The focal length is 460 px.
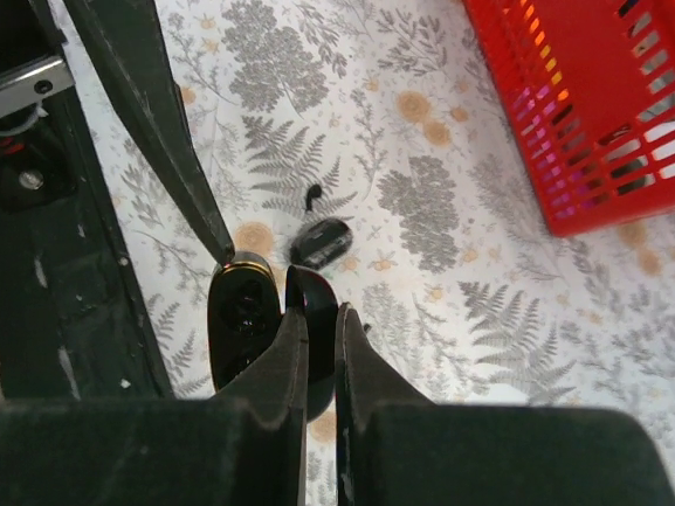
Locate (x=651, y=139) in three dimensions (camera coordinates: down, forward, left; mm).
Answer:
(-88, 358, -243)

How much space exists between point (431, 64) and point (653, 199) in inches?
11.36

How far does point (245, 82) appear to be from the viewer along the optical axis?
1.626ft

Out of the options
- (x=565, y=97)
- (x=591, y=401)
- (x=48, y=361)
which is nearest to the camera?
(x=48, y=361)

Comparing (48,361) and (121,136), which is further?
(121,136)

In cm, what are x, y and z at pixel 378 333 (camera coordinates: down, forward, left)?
(7.9, 45.2, -4.0)

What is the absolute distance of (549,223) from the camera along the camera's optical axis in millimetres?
502

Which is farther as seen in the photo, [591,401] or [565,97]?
[591,401]

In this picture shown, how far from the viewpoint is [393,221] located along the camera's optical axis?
19.06 inches

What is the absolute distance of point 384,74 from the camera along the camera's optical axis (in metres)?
0.527

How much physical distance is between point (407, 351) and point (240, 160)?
25.6 cm

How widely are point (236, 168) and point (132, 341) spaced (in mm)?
196

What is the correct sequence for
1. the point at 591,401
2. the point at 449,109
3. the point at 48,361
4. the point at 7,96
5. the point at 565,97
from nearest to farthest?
1. the point at 7,96
2. the point at 48,361
3. the point at 565,97
4. the point at 591,401
5. the point at 449,109

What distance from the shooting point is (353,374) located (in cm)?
8.9

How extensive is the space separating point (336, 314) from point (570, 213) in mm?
416

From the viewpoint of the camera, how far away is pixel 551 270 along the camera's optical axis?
19.71 inches

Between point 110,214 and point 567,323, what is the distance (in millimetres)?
480

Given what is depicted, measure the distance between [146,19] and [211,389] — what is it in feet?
1.173

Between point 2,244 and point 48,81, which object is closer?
point 48,81

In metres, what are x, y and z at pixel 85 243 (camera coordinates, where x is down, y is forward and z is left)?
(-0.009, 0.430, 0.239)

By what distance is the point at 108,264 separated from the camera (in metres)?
0.429

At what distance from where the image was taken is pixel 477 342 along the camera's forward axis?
467 mm

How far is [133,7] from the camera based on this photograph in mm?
113
